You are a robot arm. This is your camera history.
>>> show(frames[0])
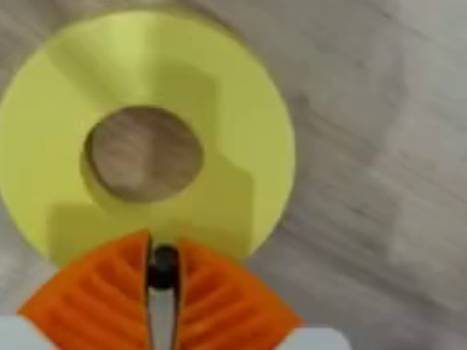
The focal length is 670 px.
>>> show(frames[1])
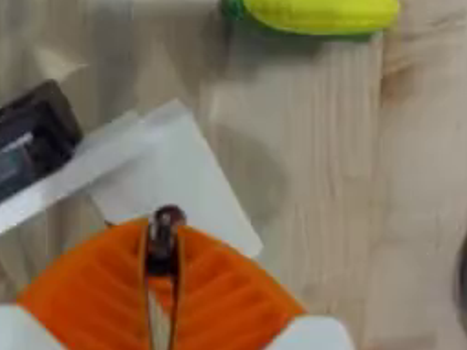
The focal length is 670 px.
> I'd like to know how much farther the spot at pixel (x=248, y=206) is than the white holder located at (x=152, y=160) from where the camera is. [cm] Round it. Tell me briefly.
Just about 19 cm.
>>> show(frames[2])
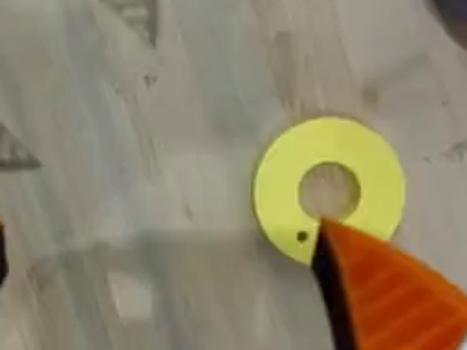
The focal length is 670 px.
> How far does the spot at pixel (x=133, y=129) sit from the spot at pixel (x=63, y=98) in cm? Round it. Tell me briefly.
approx 5 cm
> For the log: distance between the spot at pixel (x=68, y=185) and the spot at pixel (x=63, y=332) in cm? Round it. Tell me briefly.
About 9 cm.
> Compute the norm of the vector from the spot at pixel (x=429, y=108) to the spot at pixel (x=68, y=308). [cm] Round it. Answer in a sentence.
They're about 25 cm apart.
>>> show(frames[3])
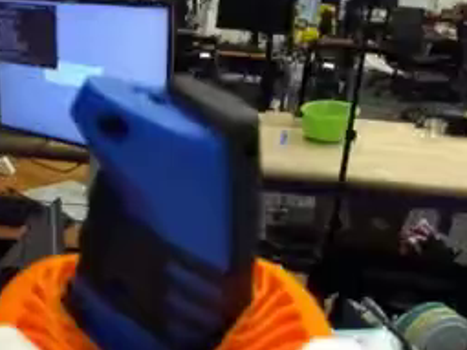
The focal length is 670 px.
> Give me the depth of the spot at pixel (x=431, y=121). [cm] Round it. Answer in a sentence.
I'd estimate 298 cm.
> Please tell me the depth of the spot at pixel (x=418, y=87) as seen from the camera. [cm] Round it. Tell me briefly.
Roughly 649 cm from the viewpoint.
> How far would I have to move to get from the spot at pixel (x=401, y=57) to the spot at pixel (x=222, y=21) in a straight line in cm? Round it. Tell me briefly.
Estimated: 231 cm.
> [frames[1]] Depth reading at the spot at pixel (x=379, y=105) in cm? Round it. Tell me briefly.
40 cm.
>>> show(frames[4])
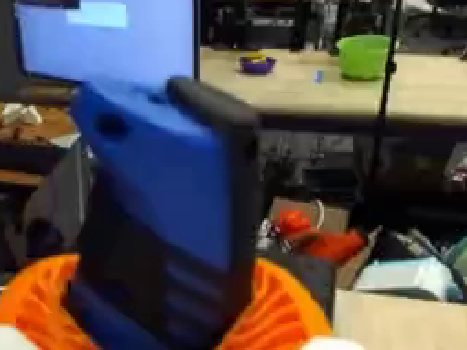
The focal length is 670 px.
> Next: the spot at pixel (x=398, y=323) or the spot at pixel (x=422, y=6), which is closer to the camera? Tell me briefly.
The spot at pixel (x=398, y=323), it seems.
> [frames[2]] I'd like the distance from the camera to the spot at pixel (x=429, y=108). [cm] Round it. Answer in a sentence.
It's roughly 43 cm from the lens.
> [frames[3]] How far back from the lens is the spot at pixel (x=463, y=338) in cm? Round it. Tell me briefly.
Approximately 122 cm.
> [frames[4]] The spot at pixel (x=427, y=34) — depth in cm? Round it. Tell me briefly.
Approximately 597 cm.
